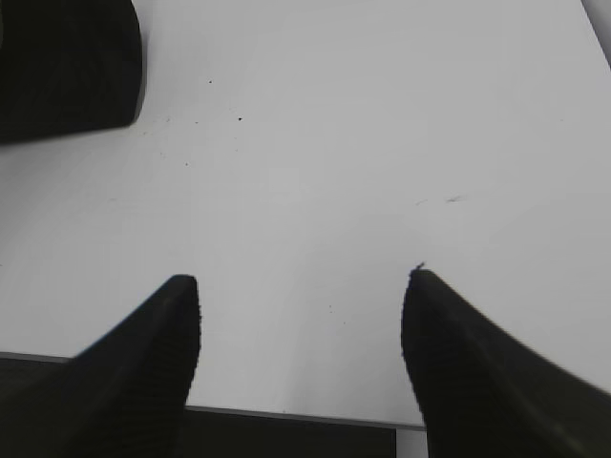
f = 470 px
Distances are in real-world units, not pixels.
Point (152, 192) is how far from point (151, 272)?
Approximately 81 millimeters.
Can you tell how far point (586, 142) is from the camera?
Approximately 413 millimeters.
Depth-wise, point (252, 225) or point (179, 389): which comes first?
Point (179, 389).
